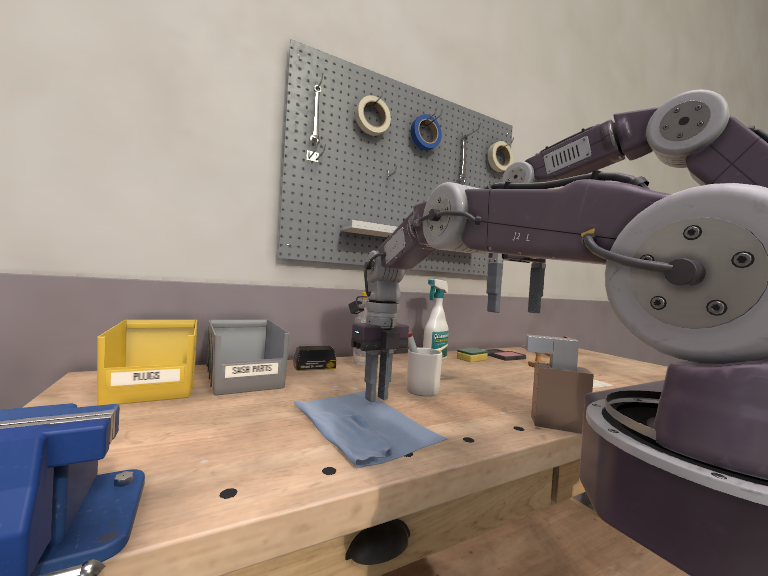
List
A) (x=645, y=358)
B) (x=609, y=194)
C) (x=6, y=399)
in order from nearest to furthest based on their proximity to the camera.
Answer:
(x=609, y=194) < (x=6, y=399) < (x=645, y=358)

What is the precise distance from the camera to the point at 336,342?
1083 mm

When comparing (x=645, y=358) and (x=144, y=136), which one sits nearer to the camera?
(x=144, y=136)

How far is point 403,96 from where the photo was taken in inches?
44.48

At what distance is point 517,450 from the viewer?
531 millimetres

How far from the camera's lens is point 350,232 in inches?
41.83

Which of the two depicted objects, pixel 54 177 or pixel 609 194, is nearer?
pixel 609 194

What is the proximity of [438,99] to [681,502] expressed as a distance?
4.179ft

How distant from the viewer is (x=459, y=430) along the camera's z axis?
58.8 cm

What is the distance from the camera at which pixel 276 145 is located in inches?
38.34

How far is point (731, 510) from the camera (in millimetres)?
190

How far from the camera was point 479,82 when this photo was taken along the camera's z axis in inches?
52.03

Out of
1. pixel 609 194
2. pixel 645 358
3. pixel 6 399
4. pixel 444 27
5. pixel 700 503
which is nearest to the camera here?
pixel 700 503

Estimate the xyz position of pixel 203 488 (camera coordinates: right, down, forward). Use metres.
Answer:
(-0.209, 0.232, 0.390)

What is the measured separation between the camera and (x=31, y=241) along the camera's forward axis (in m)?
0.741

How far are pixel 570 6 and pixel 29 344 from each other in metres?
2.327

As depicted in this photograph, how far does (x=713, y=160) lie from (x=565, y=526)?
1.372m

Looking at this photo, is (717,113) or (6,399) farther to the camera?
(6,399)

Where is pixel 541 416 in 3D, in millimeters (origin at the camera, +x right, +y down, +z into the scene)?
(292, 238, 623)

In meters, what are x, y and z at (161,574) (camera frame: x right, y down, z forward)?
(-0.204, 0.262, 0.308)

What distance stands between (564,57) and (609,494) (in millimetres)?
1907

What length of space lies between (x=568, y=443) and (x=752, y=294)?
0.520 meters

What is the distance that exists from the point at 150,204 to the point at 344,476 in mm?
807
